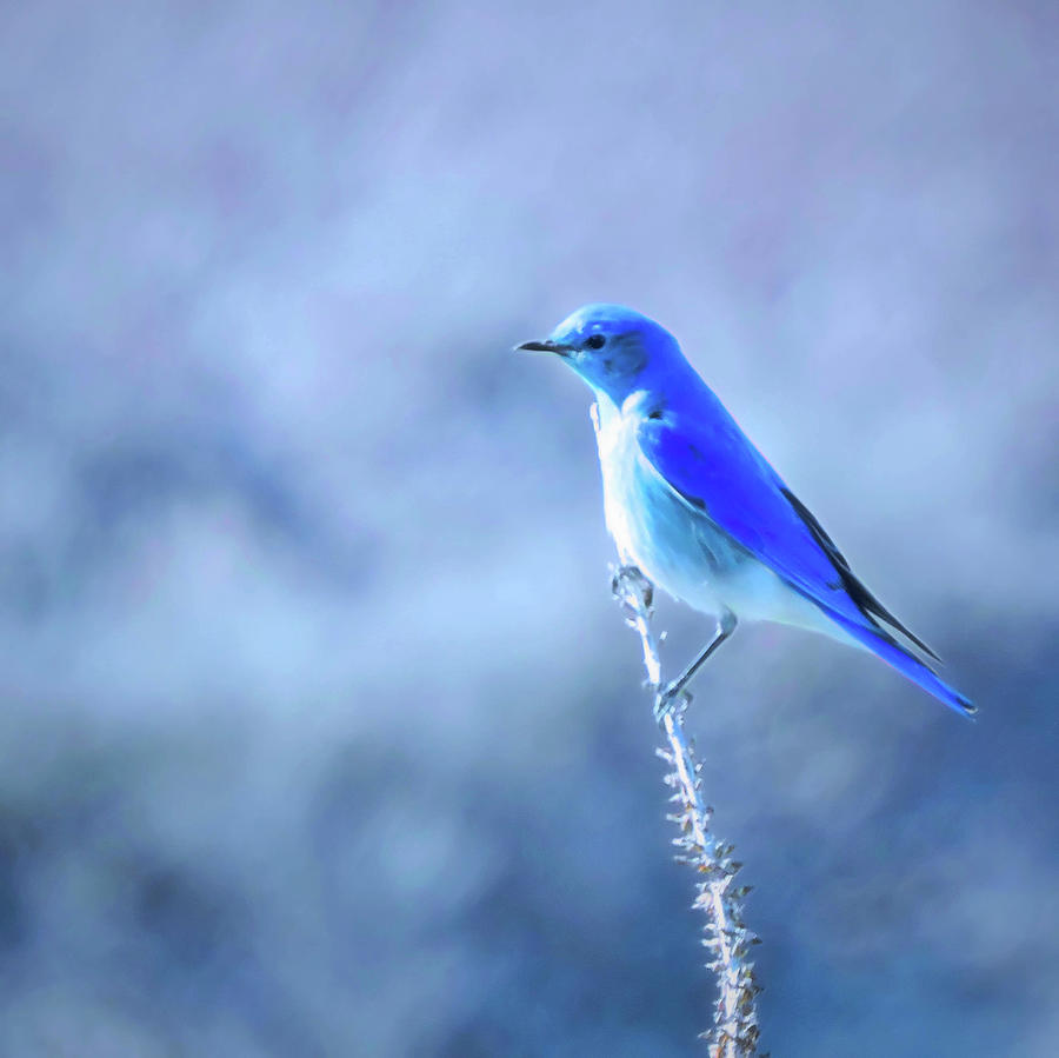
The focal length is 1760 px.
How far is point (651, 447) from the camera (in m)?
0.507
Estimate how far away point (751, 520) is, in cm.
50.4
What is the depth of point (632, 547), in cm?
50.7
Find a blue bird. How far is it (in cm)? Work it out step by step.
Position in the image: (716, 503)
Opposite edges: (560, 326), (966, 714)
Span in the image = √((966 − 560)² + (714 − 326)²) = 562 px
Real span ≈ 16.2 cm
Distance = focal length × real span ÷ span in the image = 1760 × 16.2 ÷ 562 = 50.7 cm
